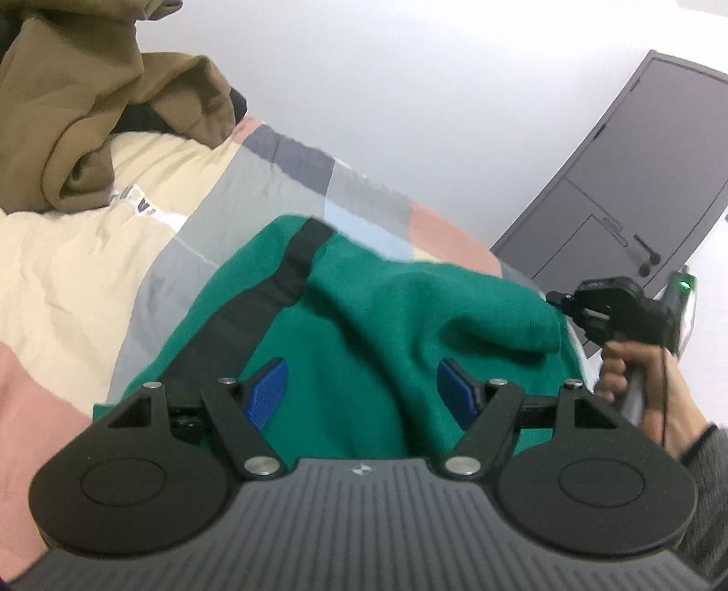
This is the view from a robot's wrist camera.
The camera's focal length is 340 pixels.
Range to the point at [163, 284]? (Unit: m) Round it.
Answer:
About 0.25 meters.
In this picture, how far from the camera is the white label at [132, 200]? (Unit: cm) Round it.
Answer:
About 29 centimeters.
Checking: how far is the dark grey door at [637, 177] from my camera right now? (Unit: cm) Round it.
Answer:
About 108 centimeters.
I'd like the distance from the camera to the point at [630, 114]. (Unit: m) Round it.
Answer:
About 1.11 meters.
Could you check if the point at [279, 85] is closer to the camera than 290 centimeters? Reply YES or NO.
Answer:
YES.
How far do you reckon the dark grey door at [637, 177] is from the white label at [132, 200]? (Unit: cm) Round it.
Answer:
About 169 centimeters.
